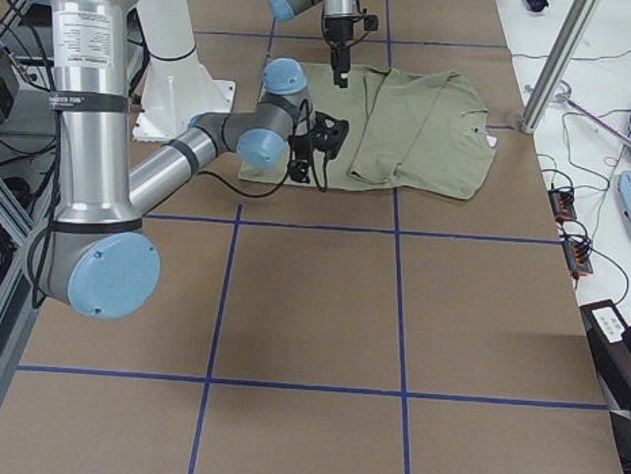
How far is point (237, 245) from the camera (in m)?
1.214
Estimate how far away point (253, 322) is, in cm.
109.7
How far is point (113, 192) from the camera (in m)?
0.634
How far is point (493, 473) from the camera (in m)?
0.923
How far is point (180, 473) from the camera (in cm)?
92.3
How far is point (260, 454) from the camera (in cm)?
94.0
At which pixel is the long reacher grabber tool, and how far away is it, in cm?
(563, 96), 167.9 cm
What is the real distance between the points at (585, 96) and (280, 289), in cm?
129.8
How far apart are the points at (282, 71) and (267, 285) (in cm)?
48.2
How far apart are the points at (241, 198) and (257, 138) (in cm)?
44.3
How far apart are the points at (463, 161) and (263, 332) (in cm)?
72.9
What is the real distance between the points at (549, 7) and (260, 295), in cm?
173.4
